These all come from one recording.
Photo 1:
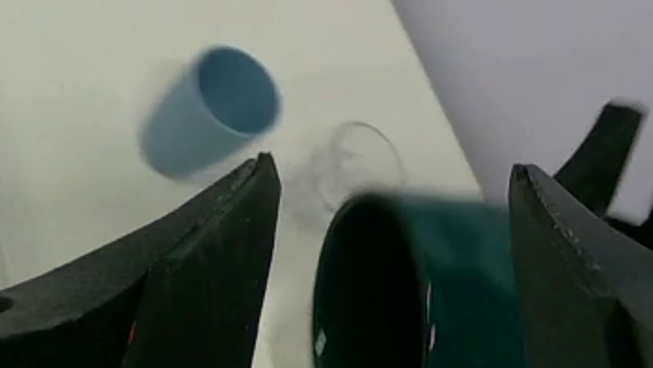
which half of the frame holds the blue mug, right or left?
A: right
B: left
B
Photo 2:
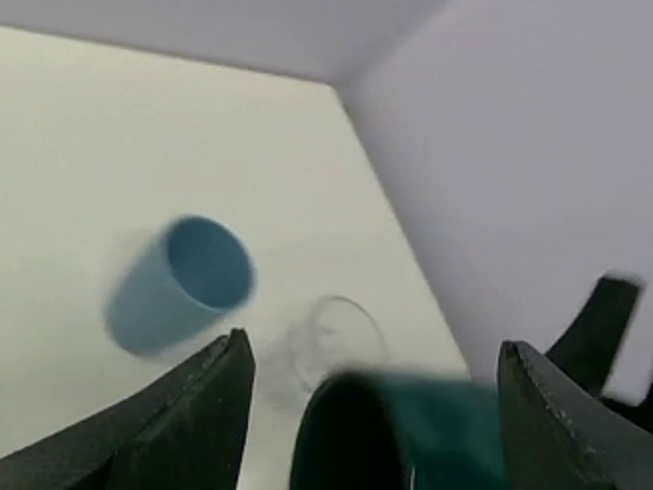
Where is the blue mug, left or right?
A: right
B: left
B
